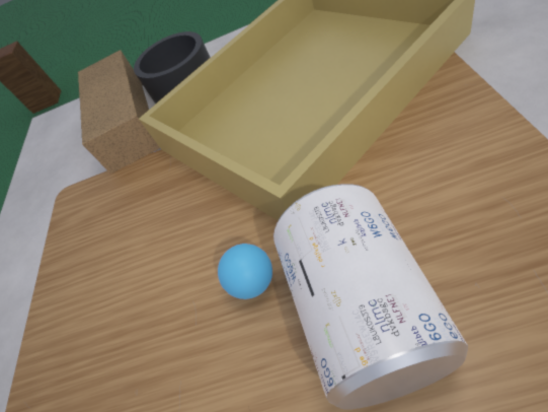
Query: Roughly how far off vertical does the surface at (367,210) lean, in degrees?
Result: 52
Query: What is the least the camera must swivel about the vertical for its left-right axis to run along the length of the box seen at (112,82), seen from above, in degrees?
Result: 68
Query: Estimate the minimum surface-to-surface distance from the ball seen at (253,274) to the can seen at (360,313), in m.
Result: 0.011
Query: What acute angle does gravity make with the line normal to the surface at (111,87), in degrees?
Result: 0
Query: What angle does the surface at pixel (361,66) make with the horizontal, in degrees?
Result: 0
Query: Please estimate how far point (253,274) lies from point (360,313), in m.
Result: 0.094
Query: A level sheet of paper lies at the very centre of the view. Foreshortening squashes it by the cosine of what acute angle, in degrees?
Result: 41
